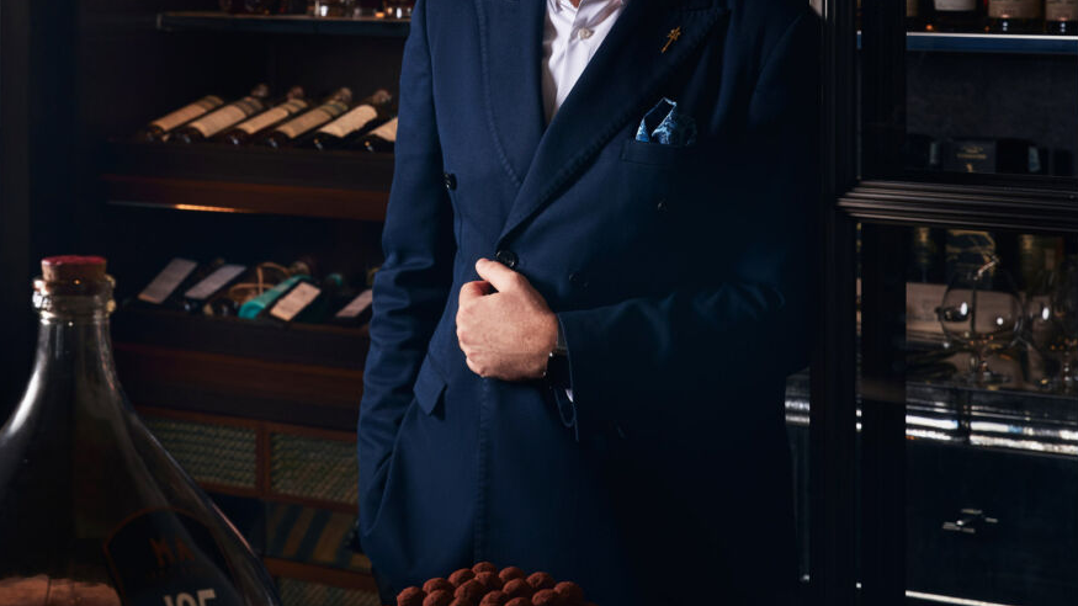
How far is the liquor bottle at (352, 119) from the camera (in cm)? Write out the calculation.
Edge pixels: (314, 147), (393, 97)
Actual span ≈ 18.9 cm
Span in pixels = sqrt((393 - 314)^2 + (147 - 97)^2) = 93 px
Focal length ≈ 1610 px
Distance from the camera = focal length * actual span / span in pixels = 1610 * 18.9 / 93 = 327.2 cm
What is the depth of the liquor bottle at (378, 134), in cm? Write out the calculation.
Edge pixels: (389, 118), (389, 152)
Actual span ≈ 6.7 cm
Span in pixels = 152 - 118 = 34 px
Distance from the camera = focal length * actual span / span in pixels = 1610 * 6.7 / 34 = 317.3 cm
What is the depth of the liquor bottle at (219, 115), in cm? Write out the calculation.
Edge pixels: (170, 140), (268, 89)
Actual span ≈ 23.6 cm
Span in pixels = sqrt((268 - 170)^2 + (140 - 89)^2) = 110 px
Distance from the camera = focal length * actual span / span in pixels = 1610 * 23.6 / 110 = 345.4 cm
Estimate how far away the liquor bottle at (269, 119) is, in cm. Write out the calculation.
Edge pixels: (227, 142), (304, 92)
Actual span ≈ 19.5 cm
Span in pixels = sqrt((304 - 227)^2 + (142 - 92)^2) = 92 px
Distance from the camera = focal length * actual span / span in pixels = 1610 * 19.5 / 92 = 341.2 cm
